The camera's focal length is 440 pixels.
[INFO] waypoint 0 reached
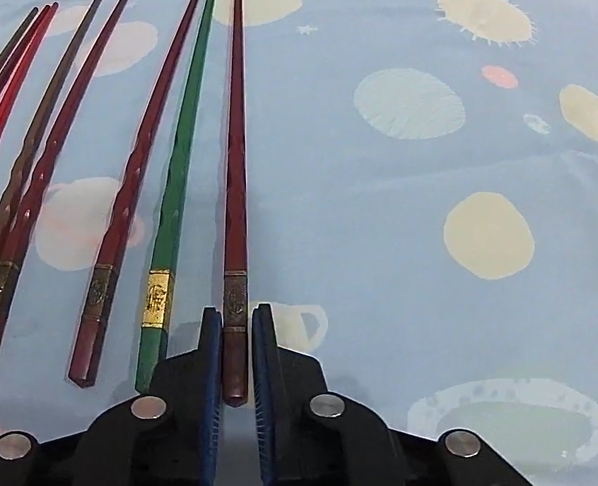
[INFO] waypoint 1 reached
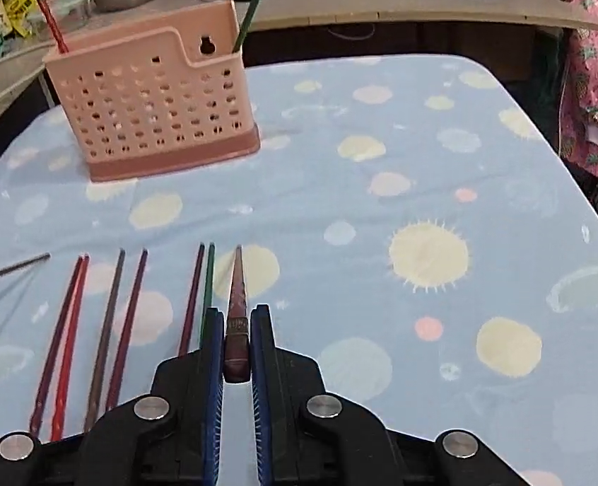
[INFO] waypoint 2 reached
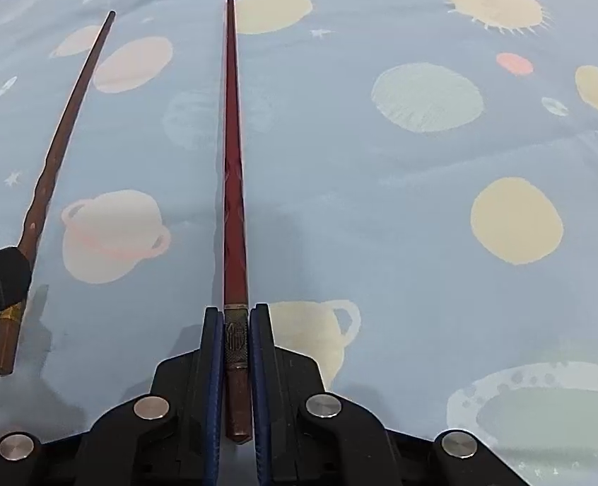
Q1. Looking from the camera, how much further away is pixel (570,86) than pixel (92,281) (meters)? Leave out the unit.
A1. 0.031

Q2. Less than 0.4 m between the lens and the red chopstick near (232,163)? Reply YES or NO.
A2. YES

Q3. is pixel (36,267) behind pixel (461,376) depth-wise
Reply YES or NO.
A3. YES

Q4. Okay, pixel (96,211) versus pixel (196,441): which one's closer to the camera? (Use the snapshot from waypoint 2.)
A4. pixel (196,441)

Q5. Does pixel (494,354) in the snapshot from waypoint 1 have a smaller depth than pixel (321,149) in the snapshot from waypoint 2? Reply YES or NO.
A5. NO

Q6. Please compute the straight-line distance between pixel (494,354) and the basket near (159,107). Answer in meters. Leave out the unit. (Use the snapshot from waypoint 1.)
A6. 0.343

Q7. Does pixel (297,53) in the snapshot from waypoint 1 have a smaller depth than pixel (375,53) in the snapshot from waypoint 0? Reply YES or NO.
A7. NO

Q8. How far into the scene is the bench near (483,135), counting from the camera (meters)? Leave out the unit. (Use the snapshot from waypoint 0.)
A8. 0.169

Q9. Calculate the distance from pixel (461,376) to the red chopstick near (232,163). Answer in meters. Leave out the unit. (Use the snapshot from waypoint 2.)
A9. 0.108

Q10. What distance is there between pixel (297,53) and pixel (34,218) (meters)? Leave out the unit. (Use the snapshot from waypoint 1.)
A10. 0.557

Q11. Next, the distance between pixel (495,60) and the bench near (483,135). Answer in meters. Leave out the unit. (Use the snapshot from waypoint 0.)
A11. 0.060

